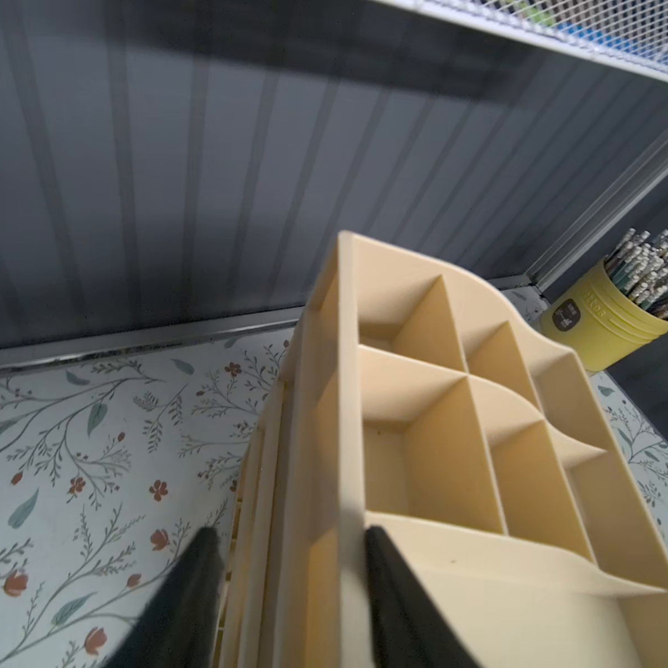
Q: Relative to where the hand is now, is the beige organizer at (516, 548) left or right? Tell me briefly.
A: That's right.
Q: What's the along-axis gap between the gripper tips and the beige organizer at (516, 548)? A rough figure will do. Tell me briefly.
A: I'd say 1 in.
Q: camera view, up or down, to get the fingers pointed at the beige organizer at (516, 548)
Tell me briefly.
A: Down, as the camera sees it.
